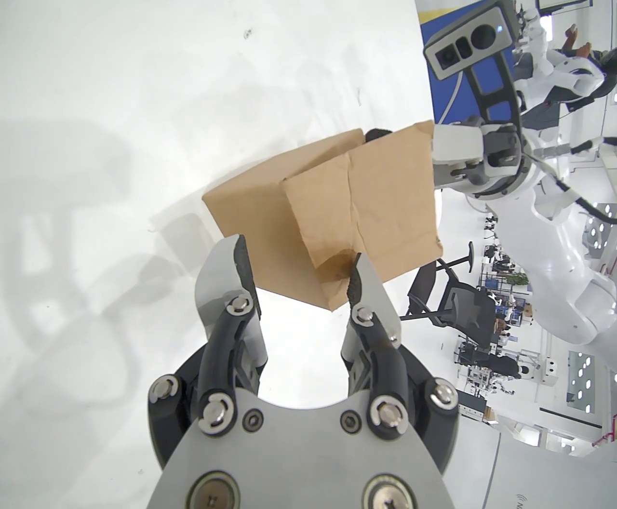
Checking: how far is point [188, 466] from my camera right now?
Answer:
0.049m.
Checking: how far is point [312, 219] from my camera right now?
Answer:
0.107m.
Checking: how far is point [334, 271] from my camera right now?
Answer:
0.123m.
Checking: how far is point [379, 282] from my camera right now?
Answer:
0.105m.
